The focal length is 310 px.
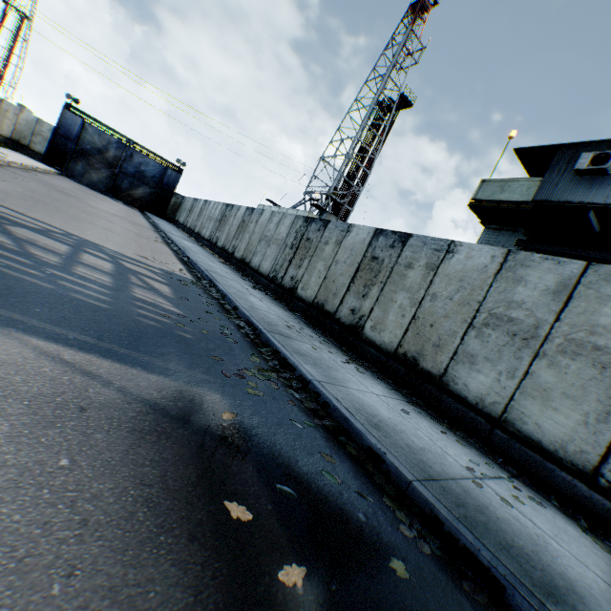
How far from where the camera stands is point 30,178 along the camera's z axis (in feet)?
46.1

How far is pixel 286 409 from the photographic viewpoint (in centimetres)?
359

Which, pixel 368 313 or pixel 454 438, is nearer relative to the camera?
pixel 454 438

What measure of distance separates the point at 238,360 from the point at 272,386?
0.67 m

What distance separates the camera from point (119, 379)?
8.62 feet

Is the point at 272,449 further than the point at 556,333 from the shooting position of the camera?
No

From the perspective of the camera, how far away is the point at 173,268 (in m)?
8.92

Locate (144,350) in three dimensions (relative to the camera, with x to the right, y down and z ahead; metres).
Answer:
(-1.75, 0.49, 3.33)

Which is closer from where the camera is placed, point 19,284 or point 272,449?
point 272,449

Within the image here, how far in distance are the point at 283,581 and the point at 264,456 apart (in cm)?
98

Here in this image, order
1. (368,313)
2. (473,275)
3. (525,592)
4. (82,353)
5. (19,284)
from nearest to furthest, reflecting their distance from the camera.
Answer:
1. (525,592)
2. (82,353)
3. (19,284)
4. (473,275)
5. (368,313)

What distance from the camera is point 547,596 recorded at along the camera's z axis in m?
2.18

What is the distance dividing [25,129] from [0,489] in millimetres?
39147

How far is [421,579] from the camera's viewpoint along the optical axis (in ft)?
6.79

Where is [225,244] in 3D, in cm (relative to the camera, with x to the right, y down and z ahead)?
(-481, -366, 1842)

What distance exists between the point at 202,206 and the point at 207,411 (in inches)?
1041

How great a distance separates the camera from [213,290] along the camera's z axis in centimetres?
845

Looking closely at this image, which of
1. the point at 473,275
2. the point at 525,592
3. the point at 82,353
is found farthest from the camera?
the point at 473,275

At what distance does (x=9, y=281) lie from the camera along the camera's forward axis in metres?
3.40

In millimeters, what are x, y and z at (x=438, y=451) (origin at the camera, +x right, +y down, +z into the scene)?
(1749, 1912, 4012)

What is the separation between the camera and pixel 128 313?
411cm

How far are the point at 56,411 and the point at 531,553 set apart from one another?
3.91m

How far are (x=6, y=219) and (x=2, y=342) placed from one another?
16.5 ft
